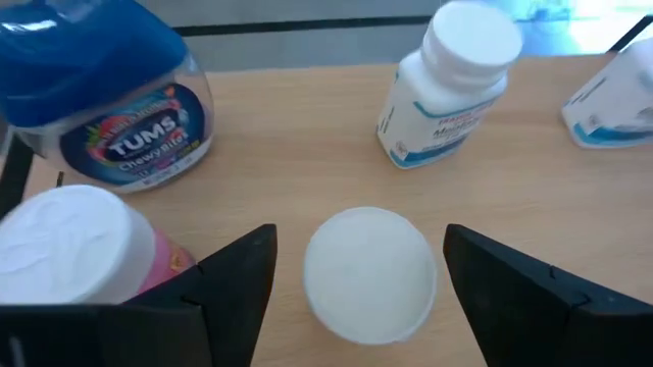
* **the blue-capped bottle at [107, 97] z-depth:** 0.118 m
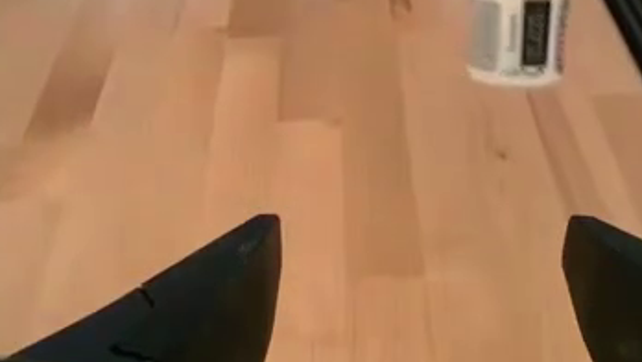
* **the spot at pixel [85, 65] z-depth:** 0.507 m
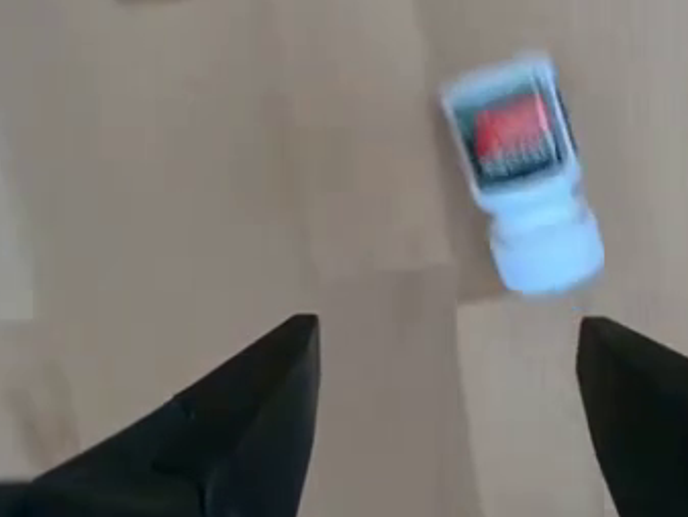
* **the spot at pixel [288, 123] z-depth:** 0.216 m
